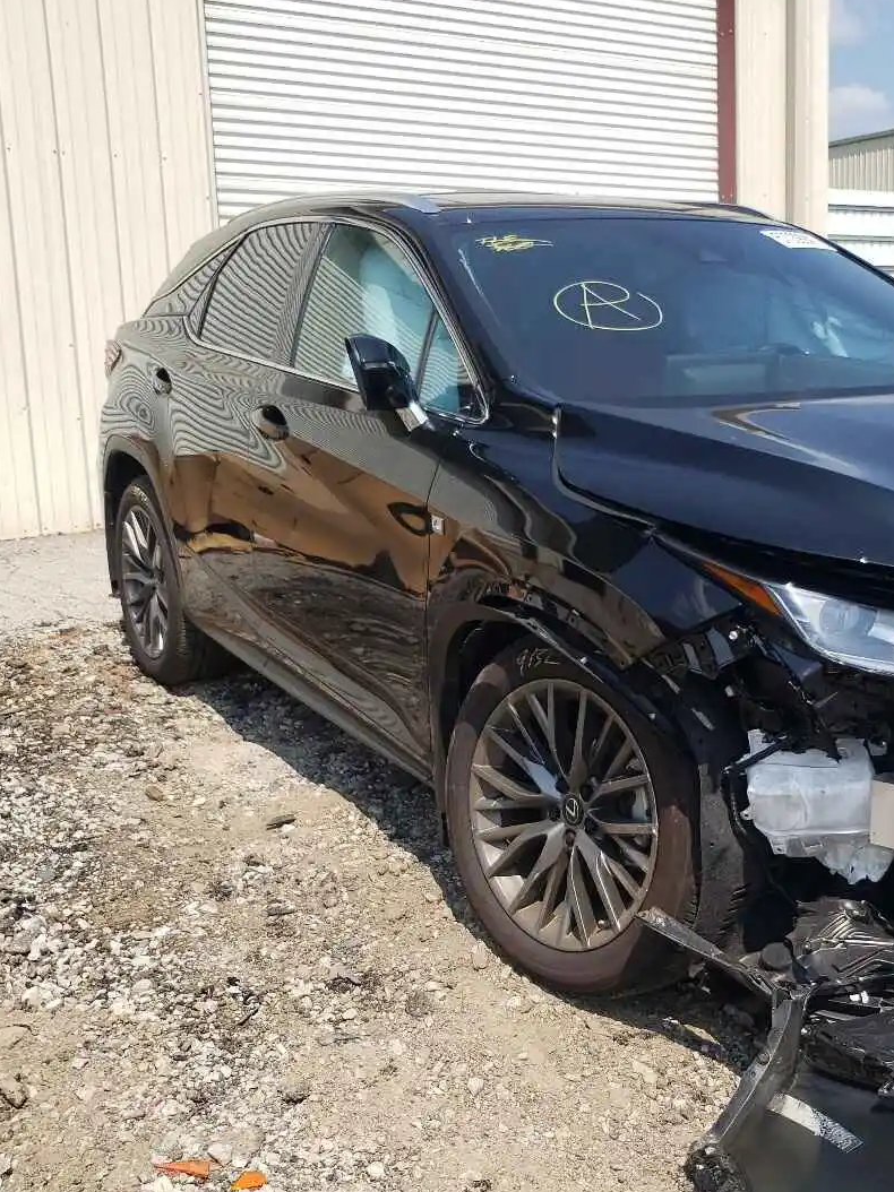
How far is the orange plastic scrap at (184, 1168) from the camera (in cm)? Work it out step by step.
Edge pixels: (155, 1168), (213, 1168)
Actual size ~ 11.2 cm
Size in pixels = 213 - 155 = 58 px
Focal length ~ 1440 px
Distance from the camera = focal length * actual size / size in pixels = 1440 * 11.2 / 58 = 278.1 cm
